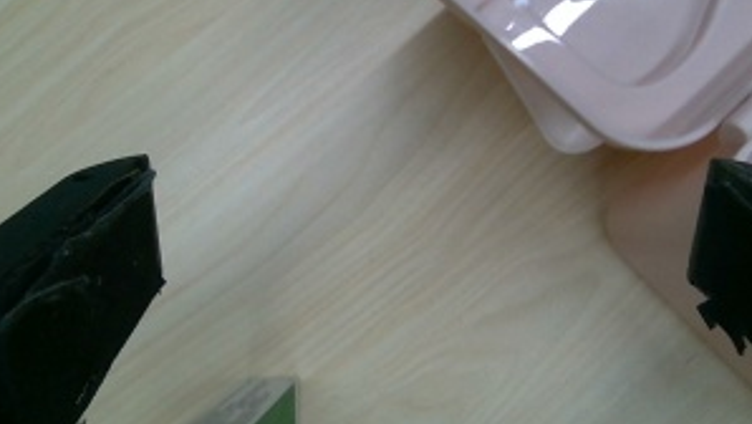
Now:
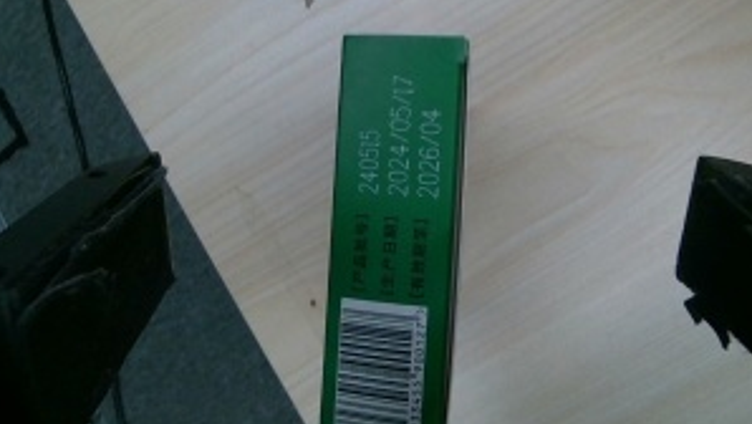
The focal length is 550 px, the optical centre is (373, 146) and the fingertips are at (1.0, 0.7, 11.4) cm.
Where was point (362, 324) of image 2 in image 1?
out of view
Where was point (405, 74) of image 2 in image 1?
out of view
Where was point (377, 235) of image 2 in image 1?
out of view
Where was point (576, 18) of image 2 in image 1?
[387, 291]
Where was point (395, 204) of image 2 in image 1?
out of view
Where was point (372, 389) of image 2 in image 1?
out of view
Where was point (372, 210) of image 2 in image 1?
out of view
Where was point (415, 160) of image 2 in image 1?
out of view
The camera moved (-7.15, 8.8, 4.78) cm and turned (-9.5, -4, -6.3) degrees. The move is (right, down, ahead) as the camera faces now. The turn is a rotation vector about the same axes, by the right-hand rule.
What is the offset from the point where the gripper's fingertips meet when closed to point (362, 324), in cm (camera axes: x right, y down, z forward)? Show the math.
Same point in image 1: out of view, so can't triangulate
Depth by eye ≈ 12.0 cm
Right of the camera = (x - centre x) × depth / focal length = (362 - 373) × 12.0 / 550 = -0.2 cm
Down from the camera = (y - centre y) × depth / focal length = (324 - 146) × 12.0 / 550 = 3.9 cm
From the fingertips = (right, down, depth) - fingertips = (-0.2, 3.9, 12.0) - (1.0, 0.7, 11.4) = (-1.2, 3.2, 0.6) cm
Between the fingers? no
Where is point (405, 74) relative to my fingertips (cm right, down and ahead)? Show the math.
Same point in image 1: out of view, so can't triangulate
Depth by eye ≈ 12.0 cm
Right of the camera = (x - centre x) × depth / focal length = (405 - 373) × 12.0 / 550 = 0.7 cm
Down from the camera = (y - centre y) × depth / focal length = (74 - 146) × 12.0 / 550 = -1.6 cm
From the fingertips = (right, down, depth) - fingertips = (0.7, -1.6, 12.0) - (1.0, 0.7, 11.4) = (-0.3, -2.3, 0.6) cm
Between the fingers? no
